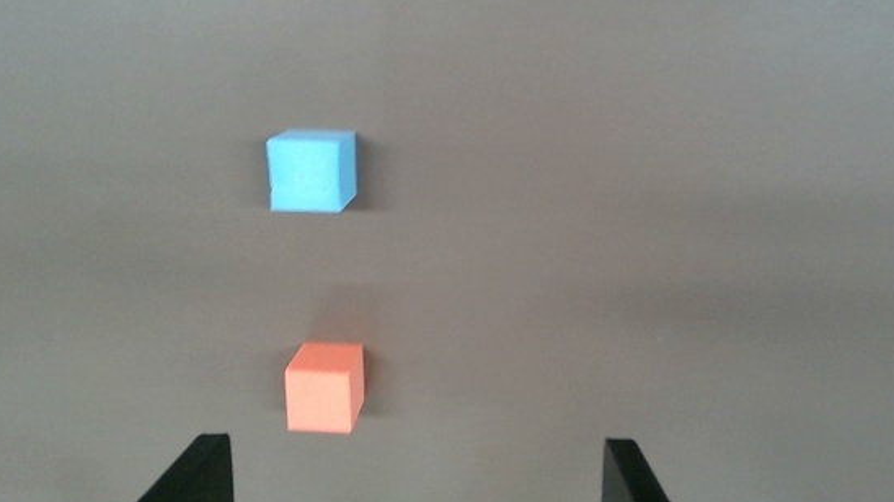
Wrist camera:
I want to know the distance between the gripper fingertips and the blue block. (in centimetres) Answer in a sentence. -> It's 39.1 centimetres.
